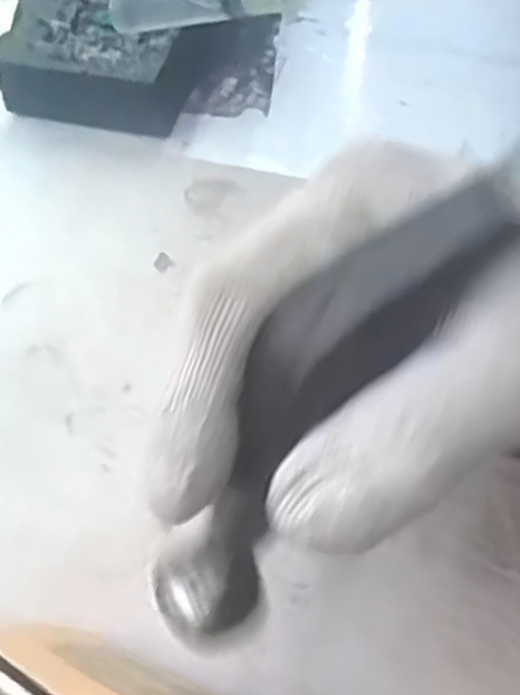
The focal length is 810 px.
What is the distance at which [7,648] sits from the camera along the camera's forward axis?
205mm

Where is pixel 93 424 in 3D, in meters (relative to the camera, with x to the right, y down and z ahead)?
(-0.059, 0.027, 0.301)

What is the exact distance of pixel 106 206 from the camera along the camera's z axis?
0.347m

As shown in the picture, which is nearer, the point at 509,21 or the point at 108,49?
the point at 108,49

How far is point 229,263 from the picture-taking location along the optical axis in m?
0.184

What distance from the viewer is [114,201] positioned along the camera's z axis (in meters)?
0.348

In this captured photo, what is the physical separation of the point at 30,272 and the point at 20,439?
0.073 meters

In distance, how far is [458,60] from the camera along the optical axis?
38.6 cm

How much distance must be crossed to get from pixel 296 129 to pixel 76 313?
128 mm

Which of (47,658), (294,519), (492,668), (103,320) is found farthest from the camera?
(103,320)

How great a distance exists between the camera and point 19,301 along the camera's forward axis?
1.079 feet

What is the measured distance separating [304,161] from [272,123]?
27 mm

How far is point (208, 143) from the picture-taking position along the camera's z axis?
361 mm

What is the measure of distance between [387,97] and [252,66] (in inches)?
2.65

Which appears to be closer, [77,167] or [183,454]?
[183,454]

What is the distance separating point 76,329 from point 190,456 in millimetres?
153

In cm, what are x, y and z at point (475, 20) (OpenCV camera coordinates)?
(10.9, -16.5, 39.0)

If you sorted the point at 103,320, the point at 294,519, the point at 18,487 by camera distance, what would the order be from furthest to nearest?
the point at 103,320 > the point at 18,487 > the point at 294,519

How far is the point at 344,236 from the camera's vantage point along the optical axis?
0.599 ft

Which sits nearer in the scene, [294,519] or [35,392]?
[294,519]

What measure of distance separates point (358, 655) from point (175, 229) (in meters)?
0.178

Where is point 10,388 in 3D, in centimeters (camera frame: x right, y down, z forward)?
(-9.1, 1.4, 30.9)

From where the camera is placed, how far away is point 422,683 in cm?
25.6
